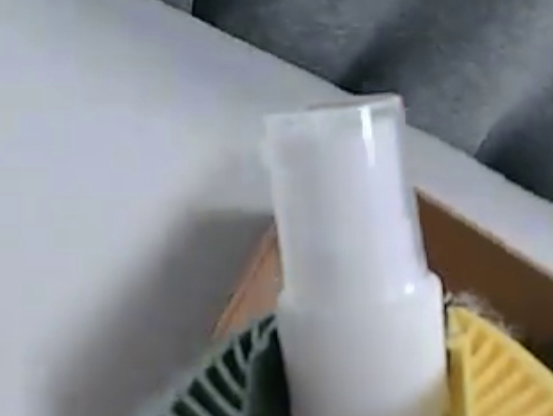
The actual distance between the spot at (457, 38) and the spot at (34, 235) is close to 27.1 centimeters.
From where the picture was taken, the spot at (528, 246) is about 47.2 centimeters away.
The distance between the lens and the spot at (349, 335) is 11.5 centimeters.
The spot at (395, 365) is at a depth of 11.5 centimeters.
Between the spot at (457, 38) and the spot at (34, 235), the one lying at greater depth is the spot at (457, 38).
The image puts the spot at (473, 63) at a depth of 47.8 centimeters.
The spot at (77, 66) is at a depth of 41.4 centimeters.
